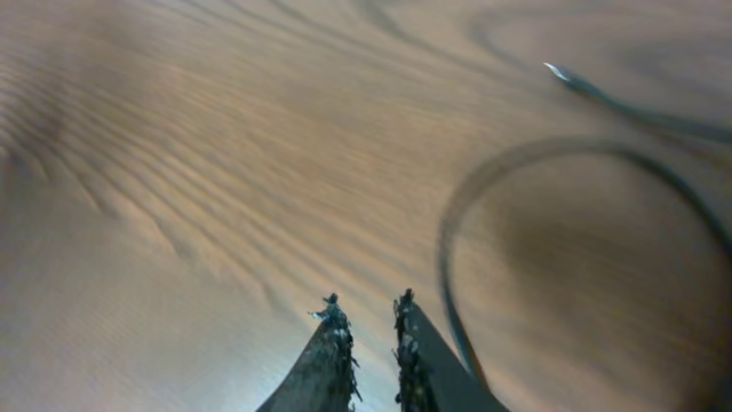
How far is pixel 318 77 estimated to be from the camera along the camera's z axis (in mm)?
294

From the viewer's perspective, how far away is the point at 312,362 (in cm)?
6.8

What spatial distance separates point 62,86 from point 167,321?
27.4 centimetres

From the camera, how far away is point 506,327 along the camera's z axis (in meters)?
0.206

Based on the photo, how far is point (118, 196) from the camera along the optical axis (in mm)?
297

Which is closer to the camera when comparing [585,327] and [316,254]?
[585,327]

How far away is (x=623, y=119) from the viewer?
0.231 m

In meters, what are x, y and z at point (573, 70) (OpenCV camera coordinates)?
(0.143, -0.091, 0.249)

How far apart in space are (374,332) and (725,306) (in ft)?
0.599

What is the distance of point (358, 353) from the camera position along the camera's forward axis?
217mm

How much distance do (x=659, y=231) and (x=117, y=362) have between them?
347mm

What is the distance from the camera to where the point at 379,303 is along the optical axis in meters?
0.225

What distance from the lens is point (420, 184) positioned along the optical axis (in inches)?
9.64

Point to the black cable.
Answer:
(456, 218)

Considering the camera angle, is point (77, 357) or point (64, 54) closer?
point (77, 357)

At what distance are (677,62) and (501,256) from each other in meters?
0.172

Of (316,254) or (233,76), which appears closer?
(316,254)

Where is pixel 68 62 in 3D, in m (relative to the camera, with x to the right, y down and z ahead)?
(-0.297, -0.143, 0.370)
